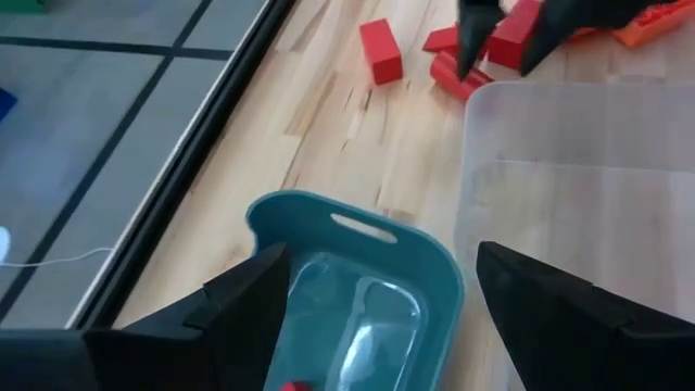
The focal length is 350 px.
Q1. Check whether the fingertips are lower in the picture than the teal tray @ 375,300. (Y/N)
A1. N.

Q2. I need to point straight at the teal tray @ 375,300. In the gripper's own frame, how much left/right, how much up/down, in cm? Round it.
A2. right 1 and down 10

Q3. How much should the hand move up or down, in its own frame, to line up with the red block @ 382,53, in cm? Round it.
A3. up 7

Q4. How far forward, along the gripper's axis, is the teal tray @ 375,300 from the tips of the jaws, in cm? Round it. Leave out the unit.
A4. 12

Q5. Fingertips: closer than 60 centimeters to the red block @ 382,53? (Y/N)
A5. Y.

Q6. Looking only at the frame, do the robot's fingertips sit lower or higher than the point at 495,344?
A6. Higher.

